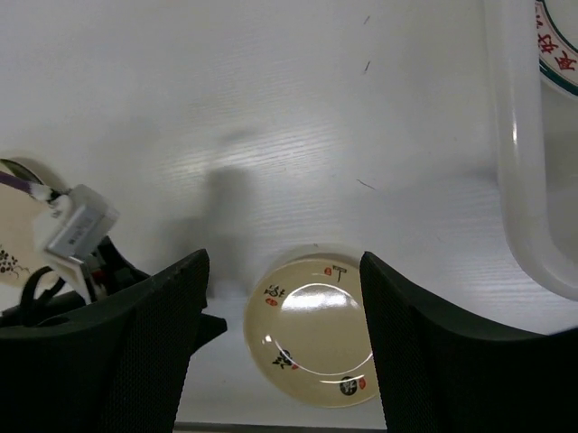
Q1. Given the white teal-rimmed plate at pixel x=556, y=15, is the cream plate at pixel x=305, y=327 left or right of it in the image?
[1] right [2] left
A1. [2] left

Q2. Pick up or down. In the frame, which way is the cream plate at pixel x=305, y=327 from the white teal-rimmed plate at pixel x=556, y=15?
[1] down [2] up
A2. [1] down

